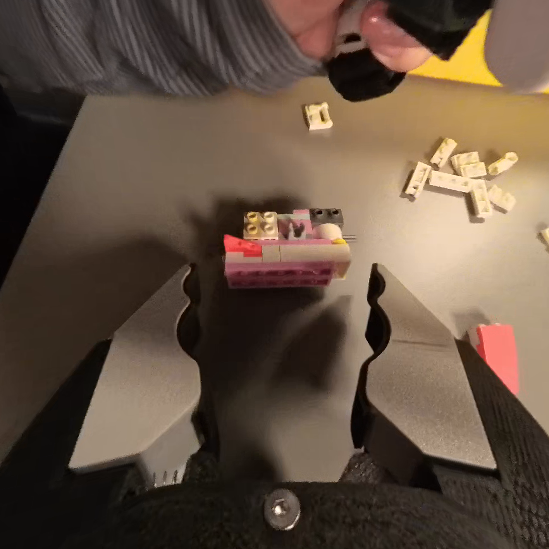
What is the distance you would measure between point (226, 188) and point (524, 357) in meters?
0.18

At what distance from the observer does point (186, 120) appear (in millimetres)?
197

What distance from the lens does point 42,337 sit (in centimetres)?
14.6

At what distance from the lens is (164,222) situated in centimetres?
17.1

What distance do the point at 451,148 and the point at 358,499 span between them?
0.688 feet

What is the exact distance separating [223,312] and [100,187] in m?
0.10

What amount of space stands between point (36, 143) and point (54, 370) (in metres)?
0.23

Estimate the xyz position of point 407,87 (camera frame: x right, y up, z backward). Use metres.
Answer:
(0.092, 0.126, -0.218)

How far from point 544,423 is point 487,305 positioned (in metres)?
0.06

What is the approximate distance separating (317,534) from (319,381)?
101 millimetres

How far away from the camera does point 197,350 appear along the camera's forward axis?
5.77 inches

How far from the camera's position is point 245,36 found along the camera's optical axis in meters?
0.12

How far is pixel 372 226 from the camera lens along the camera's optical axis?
6.93 inches

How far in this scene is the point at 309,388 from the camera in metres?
0.14

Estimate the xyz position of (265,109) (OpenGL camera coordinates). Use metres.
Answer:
(-0.004, 0.103, -0.204)

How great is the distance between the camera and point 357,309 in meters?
0.16

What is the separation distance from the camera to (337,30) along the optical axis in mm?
128

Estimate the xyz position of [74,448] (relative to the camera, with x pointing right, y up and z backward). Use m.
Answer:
(-0.040, -0.035, -0.062)
